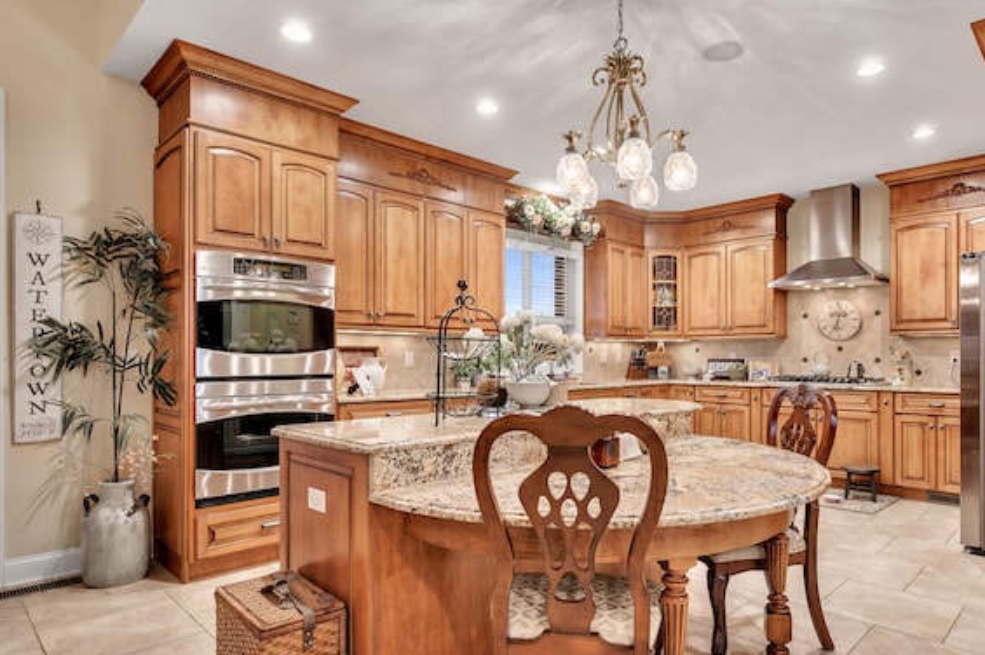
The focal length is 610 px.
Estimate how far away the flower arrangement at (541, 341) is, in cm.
241.8
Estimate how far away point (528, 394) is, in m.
2.387
